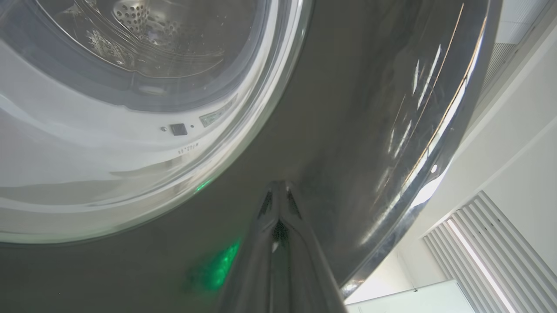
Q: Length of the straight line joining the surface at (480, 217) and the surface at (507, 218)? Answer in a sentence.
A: The surface at (480, 217) and the surface at (507, 218) are 0.7 feet apart.
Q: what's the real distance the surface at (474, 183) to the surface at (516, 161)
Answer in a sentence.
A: The estimated distance from the surface at (516, 161) to the surface at (474, 183) is 1.1 feet.
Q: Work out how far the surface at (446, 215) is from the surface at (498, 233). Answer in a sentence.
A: The direct distance between the surface at (446, 215) and the surface at (498, 233) works out to 1.4 feet.
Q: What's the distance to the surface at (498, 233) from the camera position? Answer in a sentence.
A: The camera is separated from the surface at (498, 233) by 5.4 feet.
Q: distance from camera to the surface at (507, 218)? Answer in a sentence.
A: Along the camera's viewing axis, the surface at (507, 218) is 5.2 feet out.
